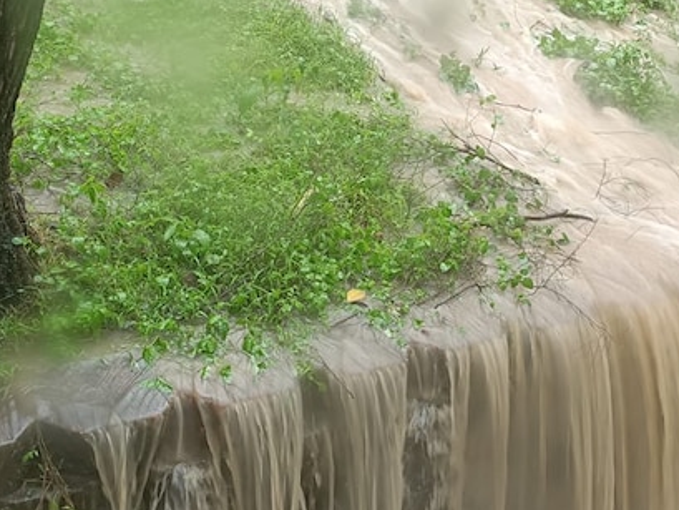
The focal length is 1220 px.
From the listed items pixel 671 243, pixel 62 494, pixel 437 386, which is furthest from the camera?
pixel 671 243

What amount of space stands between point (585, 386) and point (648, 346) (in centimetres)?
42

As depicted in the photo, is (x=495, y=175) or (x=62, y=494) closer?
(x=62, y=494)

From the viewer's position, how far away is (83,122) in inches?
222

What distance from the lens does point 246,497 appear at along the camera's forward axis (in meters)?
4.40

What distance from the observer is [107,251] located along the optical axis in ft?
15.7

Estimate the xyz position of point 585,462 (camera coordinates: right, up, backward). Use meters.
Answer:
(1.06, -0.89, -5.20)

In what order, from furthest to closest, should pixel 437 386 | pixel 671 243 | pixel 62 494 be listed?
pixel 671 243
pixel 437 386
pixel 62 494

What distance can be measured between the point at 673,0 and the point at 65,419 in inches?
238

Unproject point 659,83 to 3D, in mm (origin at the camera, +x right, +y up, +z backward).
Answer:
(2001, 1068, -7465)

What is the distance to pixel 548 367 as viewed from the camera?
5.10m

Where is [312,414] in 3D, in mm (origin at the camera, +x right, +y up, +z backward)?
(-95, -585, -4514)

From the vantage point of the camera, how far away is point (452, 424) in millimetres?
4880

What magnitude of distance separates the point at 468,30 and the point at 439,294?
3.05 metres

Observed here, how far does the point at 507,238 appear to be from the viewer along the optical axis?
565 cm

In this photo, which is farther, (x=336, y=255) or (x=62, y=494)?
(x=336, y=255)

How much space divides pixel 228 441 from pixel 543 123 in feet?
11.0

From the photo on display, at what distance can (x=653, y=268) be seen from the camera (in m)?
5.70

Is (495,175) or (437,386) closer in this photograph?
(437,386)

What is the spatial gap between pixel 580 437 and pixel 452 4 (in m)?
3.66

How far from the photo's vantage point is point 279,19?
22.5 ft

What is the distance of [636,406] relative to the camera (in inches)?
211

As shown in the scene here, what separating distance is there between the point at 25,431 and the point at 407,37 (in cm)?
415
